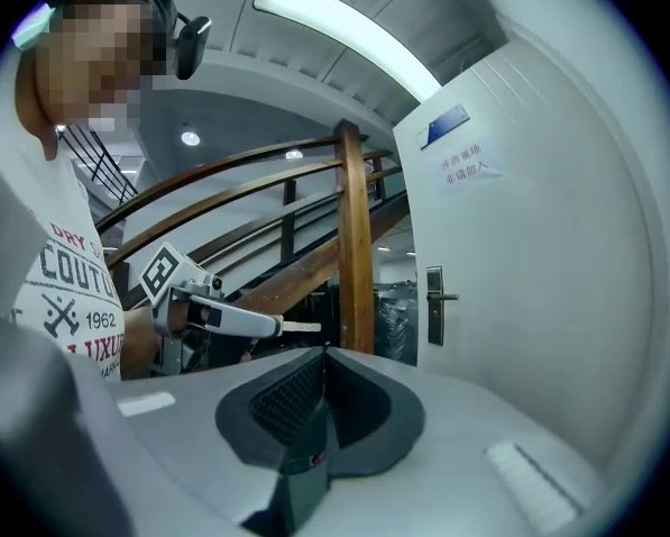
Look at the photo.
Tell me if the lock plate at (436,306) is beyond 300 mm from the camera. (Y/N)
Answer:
Y.
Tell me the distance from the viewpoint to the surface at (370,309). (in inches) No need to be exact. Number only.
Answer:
40
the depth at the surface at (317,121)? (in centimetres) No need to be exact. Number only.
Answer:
107
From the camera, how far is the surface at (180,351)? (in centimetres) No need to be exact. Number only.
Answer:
14
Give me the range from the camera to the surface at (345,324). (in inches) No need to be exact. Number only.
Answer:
40
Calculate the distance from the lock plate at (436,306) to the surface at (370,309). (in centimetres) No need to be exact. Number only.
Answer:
41
